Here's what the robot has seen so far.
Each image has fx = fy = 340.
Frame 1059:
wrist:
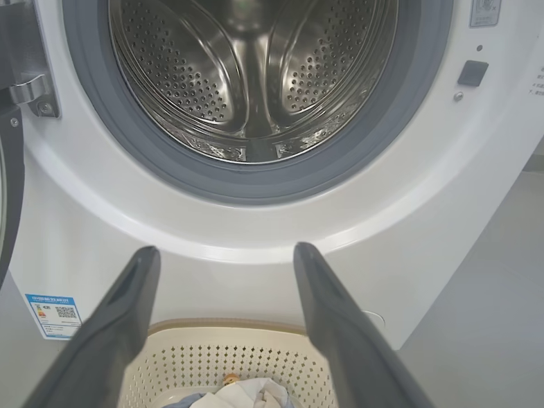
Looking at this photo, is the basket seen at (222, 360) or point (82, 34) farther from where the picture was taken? the basket seen at (222, 360)
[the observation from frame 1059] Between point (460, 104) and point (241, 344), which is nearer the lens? point (460, 104)
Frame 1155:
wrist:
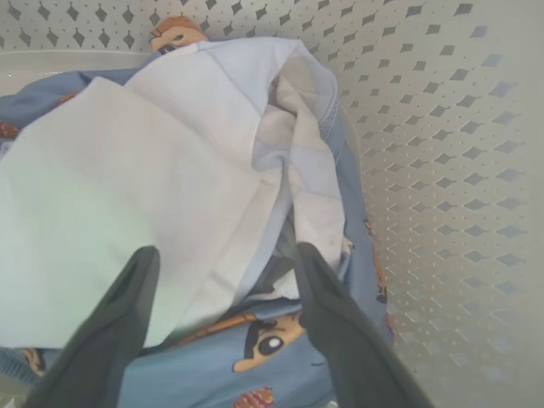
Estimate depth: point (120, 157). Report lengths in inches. 4.3in
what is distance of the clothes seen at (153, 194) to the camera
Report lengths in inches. 4.4in
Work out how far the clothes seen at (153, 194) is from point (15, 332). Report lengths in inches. 2.7in
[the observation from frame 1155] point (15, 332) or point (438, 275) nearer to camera point (15, 332)
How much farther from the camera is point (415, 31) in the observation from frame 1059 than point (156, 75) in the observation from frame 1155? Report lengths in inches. 6.6in
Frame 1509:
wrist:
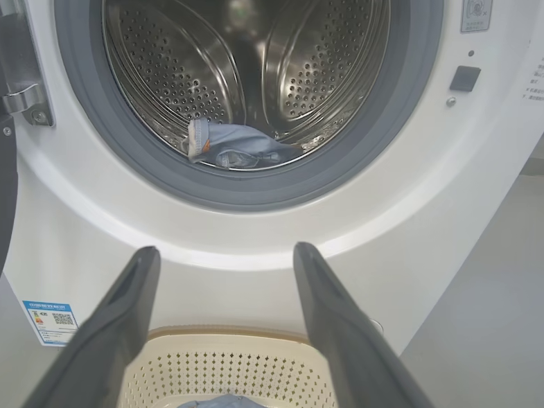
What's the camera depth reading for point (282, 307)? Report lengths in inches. 18.8in
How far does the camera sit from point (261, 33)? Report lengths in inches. 22.3in
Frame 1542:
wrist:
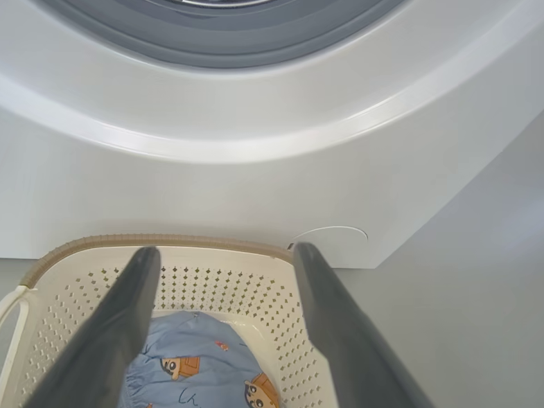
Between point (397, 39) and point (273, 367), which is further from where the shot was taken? point (273, 367)
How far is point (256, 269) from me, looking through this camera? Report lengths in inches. 15.0in
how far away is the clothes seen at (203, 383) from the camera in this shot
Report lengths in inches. 14.2in
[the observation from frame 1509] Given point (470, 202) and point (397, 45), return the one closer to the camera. point (397, 45)
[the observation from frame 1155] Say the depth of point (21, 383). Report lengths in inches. 6.0in
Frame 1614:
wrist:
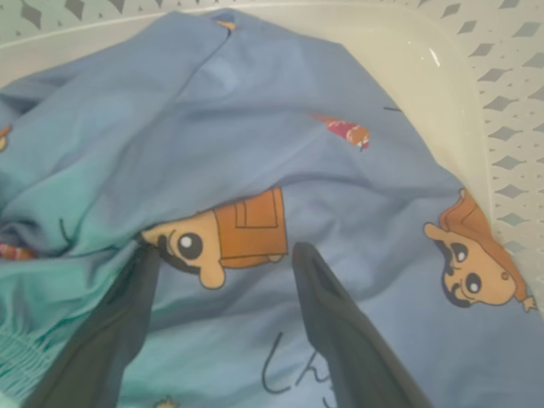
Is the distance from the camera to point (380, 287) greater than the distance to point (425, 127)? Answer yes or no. no
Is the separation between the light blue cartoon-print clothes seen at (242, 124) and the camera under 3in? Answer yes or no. no
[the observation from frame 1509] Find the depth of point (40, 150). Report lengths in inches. 12.6in
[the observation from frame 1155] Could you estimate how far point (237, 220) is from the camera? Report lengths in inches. 4.8in
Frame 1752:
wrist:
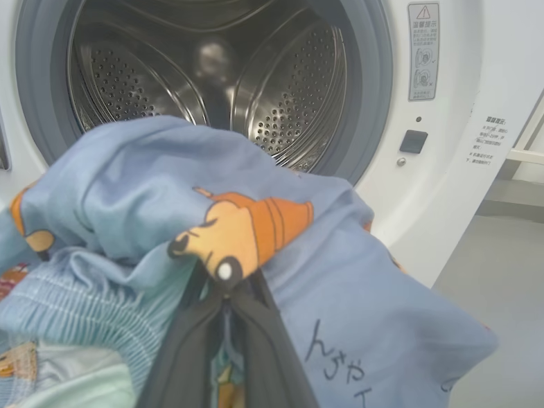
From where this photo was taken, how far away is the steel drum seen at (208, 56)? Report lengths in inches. 21.8in
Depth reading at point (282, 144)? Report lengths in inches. 27.0in
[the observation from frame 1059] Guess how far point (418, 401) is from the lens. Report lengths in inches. 2.4in
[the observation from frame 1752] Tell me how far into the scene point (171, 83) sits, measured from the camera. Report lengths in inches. 22.8in
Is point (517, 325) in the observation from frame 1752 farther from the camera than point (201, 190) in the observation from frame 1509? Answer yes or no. yes
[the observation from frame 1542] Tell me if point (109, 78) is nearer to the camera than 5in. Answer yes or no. no
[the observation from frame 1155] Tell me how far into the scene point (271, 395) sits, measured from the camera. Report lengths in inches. 5.6in
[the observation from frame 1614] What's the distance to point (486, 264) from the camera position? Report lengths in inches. 5.2in
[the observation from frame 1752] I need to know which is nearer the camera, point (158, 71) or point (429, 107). point (429, 107)
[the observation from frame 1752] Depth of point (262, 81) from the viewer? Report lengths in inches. 23.8in
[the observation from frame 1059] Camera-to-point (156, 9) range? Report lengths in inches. 20.9in
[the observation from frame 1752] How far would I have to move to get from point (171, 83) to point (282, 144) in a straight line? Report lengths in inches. 9.6in
